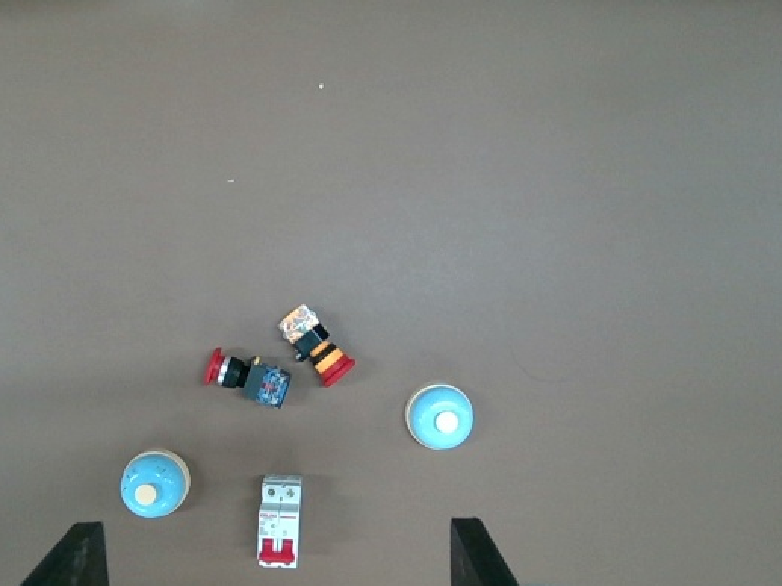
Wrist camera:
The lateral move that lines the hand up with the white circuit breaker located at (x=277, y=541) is 20 mm to the left.
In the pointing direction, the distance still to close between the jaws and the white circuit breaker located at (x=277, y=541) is 330 mm.
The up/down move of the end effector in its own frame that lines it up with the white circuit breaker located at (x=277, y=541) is 175 mm down.
